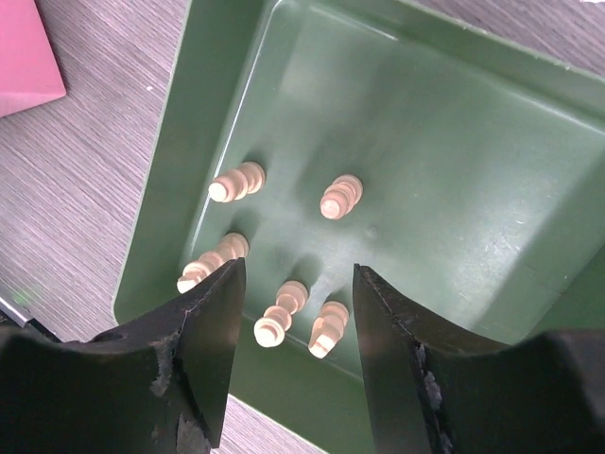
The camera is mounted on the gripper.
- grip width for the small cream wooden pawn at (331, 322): 1.6 centimeters
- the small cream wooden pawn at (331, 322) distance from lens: 19.3 centimeters
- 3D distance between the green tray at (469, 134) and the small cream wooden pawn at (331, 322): 11.3 centimeters
